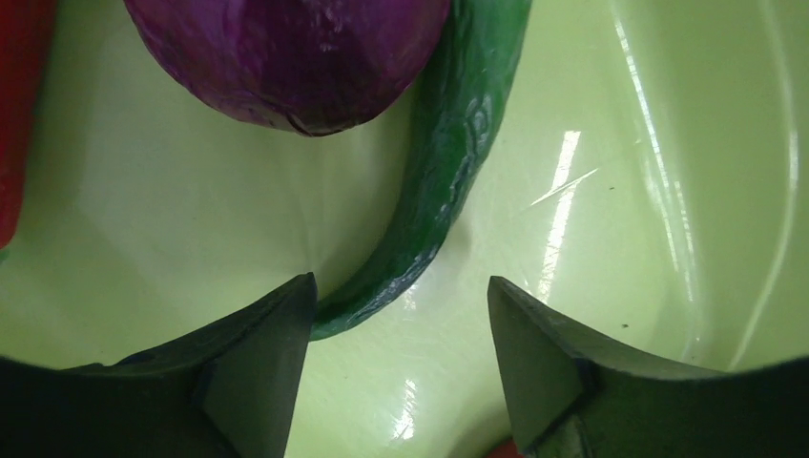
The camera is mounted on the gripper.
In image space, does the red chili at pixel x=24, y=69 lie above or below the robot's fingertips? above
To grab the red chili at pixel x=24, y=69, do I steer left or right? left
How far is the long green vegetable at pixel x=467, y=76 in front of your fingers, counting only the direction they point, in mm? 18 millimetres
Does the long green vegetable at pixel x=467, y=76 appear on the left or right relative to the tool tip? right
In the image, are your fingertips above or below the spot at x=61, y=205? below
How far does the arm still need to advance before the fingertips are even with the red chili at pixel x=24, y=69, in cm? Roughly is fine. 2 centimetres
